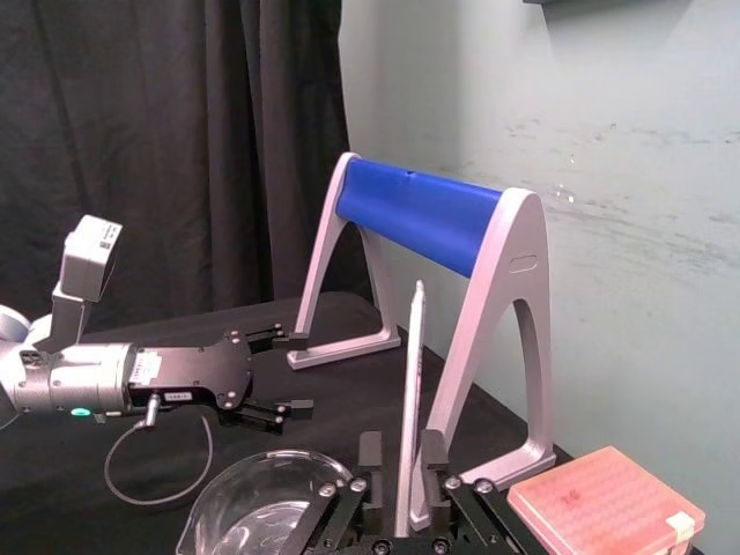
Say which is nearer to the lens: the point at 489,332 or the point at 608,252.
the point at 489,332

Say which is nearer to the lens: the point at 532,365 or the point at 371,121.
the point at 532,365

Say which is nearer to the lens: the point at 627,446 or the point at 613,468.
the point at 613,468

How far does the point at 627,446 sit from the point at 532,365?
43.3 cm

